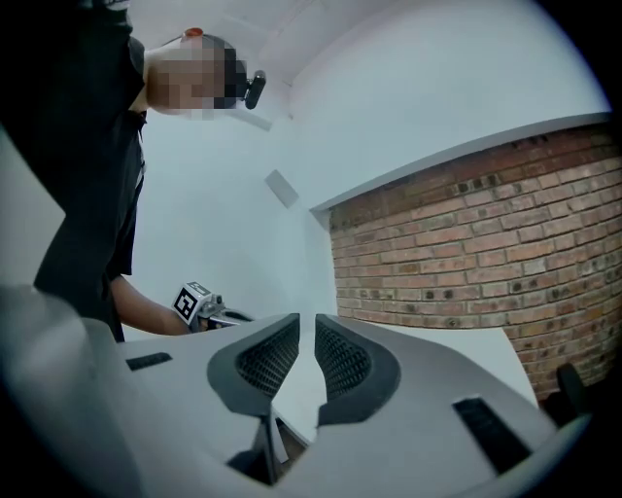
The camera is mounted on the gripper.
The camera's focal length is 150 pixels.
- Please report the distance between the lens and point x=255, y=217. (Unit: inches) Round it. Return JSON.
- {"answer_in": 32}
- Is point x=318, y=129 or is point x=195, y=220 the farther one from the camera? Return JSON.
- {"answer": "point x=318, y=129"}
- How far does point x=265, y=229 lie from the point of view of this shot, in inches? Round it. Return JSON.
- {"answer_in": 33}
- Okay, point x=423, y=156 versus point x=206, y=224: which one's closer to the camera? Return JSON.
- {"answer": "point x=423, y=156"}
